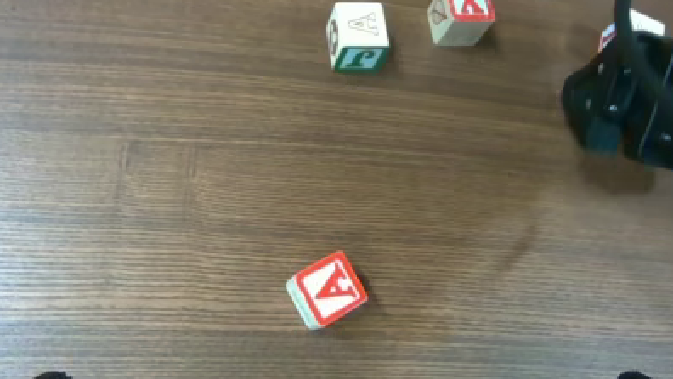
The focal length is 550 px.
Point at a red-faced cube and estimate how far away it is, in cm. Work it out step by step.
Location: (328, 293)
Opposite edges: (298, 307), (355, 275)
Size in pixels = √((355 - 298)² + (307 - 275)²) = 65 px
Physical size ≈ 3.4 cm
Distance = focal length × physical size / size in pixels = 550 × 3.4 / 65 = 28.8 cm
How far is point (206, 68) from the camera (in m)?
0.332
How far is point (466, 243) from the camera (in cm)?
33.7
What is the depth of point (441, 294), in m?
0.324
